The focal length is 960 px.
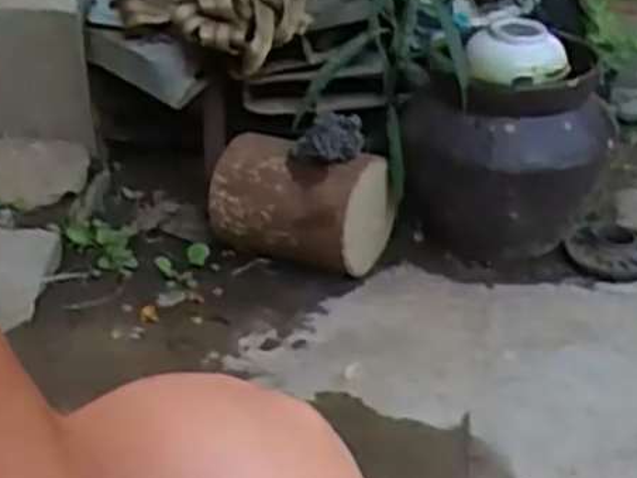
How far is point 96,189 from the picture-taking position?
1.360 metres

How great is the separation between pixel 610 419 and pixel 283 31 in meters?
0.614

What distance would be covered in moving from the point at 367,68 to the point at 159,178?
14.67 inches

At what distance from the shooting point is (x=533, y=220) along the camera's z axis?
1166 mm

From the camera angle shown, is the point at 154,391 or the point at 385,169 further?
the point at 385,169

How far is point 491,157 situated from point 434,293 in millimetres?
192

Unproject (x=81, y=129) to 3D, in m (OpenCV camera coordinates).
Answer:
(-0.337, -0.156, 1.358)

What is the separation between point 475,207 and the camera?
1.187 metres

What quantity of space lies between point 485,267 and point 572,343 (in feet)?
0.528

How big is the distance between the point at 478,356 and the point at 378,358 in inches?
4.62

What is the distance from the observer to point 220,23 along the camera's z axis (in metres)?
1.137

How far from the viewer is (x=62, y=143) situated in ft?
4.452

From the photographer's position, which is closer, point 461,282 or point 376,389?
point 376,389

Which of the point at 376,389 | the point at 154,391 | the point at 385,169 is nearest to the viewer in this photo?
the point at 154,391

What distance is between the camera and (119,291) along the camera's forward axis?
1.200 meters

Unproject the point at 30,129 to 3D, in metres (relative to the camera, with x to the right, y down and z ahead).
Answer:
(-0.413, -0.157, 1.369)

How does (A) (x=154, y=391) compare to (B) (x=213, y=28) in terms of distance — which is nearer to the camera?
(A) (x=154, y=391)

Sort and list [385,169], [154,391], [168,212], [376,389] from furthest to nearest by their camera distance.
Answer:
[168,212], [385,169], [376,389], [154,391]

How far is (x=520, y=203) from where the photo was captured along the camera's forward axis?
1151 millimetres

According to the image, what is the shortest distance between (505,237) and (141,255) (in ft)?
1.512

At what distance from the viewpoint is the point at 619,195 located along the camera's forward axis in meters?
1.404

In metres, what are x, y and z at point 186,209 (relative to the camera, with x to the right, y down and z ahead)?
(-0.182, -0.041, 1.326)

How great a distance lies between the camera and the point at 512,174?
1.133 metres
